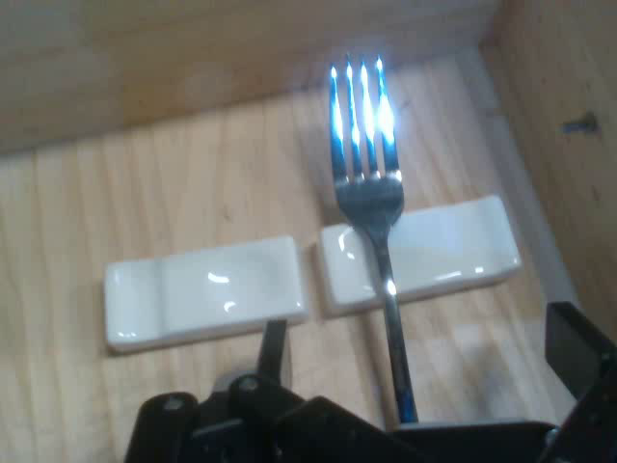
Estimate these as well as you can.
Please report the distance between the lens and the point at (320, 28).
22.4 centimetres

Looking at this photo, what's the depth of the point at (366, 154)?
22.9 centimetres

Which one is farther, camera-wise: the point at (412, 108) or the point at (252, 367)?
the point at (412, 108)

